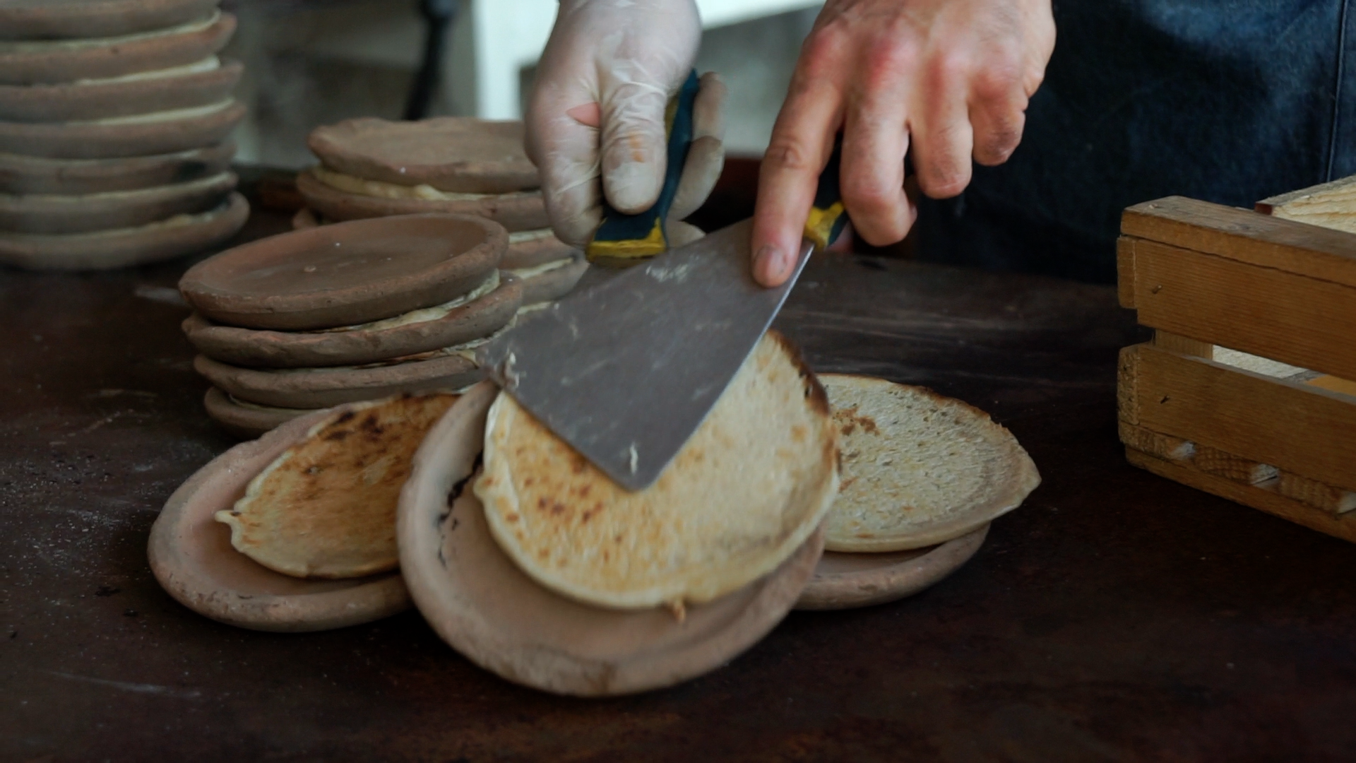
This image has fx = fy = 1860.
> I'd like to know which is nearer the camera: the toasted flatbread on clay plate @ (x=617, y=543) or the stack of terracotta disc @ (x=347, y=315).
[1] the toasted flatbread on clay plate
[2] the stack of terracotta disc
1
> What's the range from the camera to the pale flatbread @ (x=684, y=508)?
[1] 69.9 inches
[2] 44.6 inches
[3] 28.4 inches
3
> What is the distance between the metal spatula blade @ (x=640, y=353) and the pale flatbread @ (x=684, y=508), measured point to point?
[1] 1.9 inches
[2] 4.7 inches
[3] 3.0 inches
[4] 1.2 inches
3
